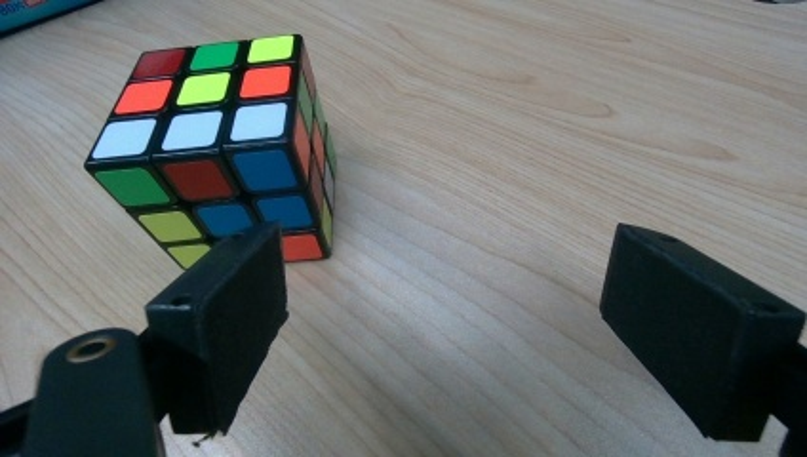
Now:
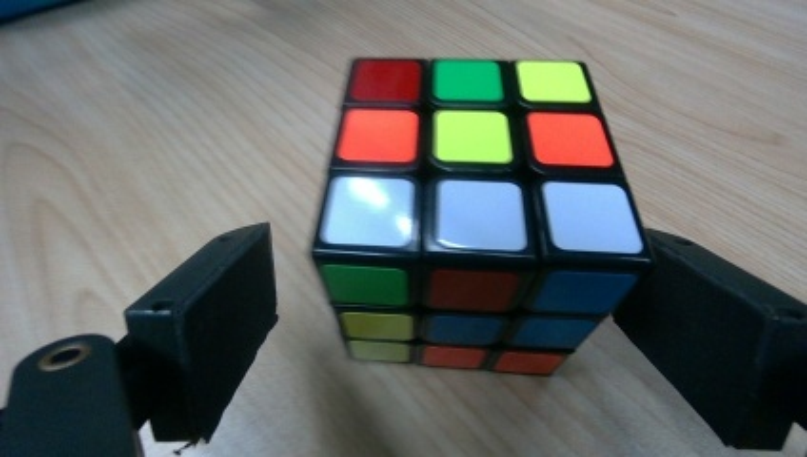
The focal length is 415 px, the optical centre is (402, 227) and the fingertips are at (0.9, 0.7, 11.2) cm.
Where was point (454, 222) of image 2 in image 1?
[176, 137]
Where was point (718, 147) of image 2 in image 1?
[484, 90]
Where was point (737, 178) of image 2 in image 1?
[493, 110]
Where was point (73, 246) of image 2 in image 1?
out of view
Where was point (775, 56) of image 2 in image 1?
[543, 19]
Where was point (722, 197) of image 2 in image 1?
[479, 125]
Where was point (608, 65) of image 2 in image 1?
[413, 42]
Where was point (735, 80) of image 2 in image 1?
[509, 41]
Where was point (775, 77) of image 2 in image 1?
[539, 35]
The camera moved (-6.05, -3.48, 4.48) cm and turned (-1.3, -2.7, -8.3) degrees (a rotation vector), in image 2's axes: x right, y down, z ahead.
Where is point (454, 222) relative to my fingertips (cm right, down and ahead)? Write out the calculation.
In image 1: (176, 137)
Lens distortion: small
Corrected for the turn = (176, 137) rotated by (1.3, 2.7, 8.3) degrees = (215, 100)
Disparity in x = 215 - 454 = -239 px
Pixels from centre = 215 - 402 = -187 px
Depth = (focal length * move right - pixels from centre * move ahead) / disparity = (415 * (-6.05) - (-187) * 4.48) / (-239) = (-2510.75 - (-837.76)) / (-239) = -1672.99 / (-239) = 7.0 cm
Right of the camera = (x - centre x) * depth / focal length = (454 - 402) * 7.0 / 415 = 0.9 cm
Down from the camera = (y - centre y) * depth / focal length = (222 - 227) * 7.0 / 415 = -0.1 cm
Offset = (right, down, depth) - fingertips = (0.9, -0.1, 7.0) - (0.9, 0.7, 11.2) = (0.0, -0.8, -4.2) cm
Would the fingertips close on that exact spot? no
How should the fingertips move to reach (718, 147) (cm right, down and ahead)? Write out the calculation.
In image 1: (484, 90)
Lens distortion: small
Corrected for the turn = (484, 90) rotated by (1.3, 2.7, 8.3) degrees = (525, 93)
Disparity in x = 525 - 718 = -193 px
Pixels from centre = 525 - 402 = 123 px
Depth = (focal length * move right - pixels from centre * move ahead) / disparity = (415 * (-6.05) - 123 * 4.48) / (-193) = (-2510.75 - 551.04) / (-193) = -3061.79 / (-193) = 15.9 cm
Right of the camera = (x - centre x) * depth / focal length = (718 - 402) * 15.9 / 415 = 12.1 cm
Down from the camera = (y - centre y) * depth / focal length = (147 - 227) * 15.9 / 415 = -3.1 cm
Offset = (right, down, depth) - fingertips = (12.1, -3.1, 15.9) - (0.9, 0.7, 11.2) = (11.2, -3.8, 4.7) cm
Would the fingertips close on that exact spot? no
